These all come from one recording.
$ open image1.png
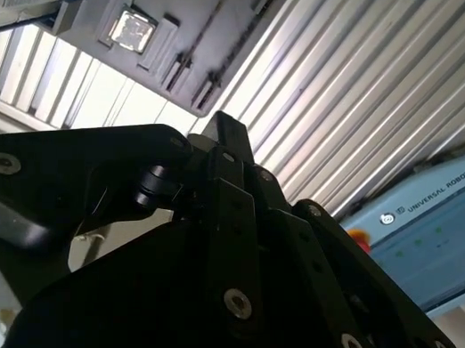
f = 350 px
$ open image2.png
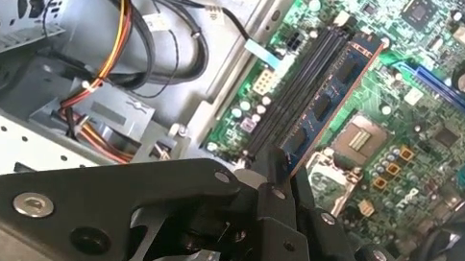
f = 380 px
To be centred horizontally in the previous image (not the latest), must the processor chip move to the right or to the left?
right
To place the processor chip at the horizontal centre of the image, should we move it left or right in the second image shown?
left
